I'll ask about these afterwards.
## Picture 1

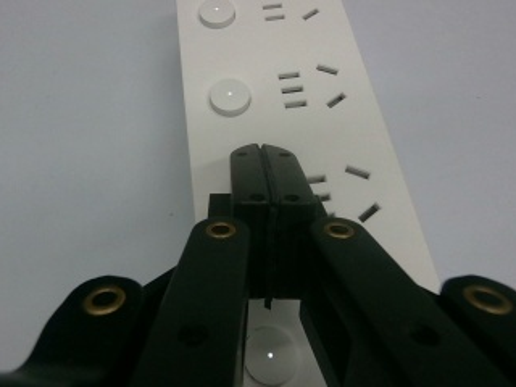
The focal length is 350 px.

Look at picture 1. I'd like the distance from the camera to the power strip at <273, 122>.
Estimated at 4.9 inches.
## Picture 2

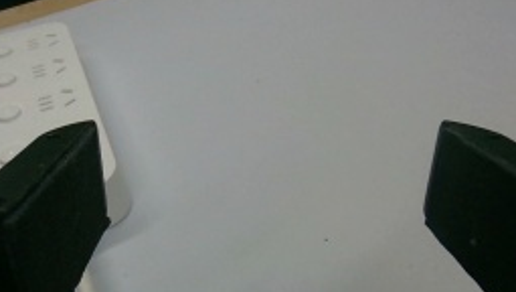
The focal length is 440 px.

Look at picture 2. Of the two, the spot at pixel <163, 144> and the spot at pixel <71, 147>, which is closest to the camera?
Pretty sure it's the spot at pixel <71, 147>.
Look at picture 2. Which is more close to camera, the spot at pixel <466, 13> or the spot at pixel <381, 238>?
The nearer one is the spot at pixel <381, 238>.
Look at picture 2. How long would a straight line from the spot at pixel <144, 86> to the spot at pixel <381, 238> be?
I get 8.1 inches.
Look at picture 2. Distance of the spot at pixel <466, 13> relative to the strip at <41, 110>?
14.0 inches or so.
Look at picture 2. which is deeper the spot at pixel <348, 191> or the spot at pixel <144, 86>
Looks like the spot at pixel <144, 86>.
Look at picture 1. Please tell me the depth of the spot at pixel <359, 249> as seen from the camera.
The depth is 2.9 inches.
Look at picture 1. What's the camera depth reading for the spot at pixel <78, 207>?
5.7 inches from the camera.
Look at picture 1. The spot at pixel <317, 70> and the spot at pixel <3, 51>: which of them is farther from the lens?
The spot at pixel <3, 51> sits farther back.
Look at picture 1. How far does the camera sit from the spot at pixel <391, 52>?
Around 7.1 inches.
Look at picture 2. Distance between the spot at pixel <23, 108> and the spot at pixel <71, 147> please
Somewhere around 7.6 inches.
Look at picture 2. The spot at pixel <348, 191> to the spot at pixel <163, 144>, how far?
That's roughly 4.7 inches.
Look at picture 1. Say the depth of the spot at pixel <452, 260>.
Around 5.5 inches.
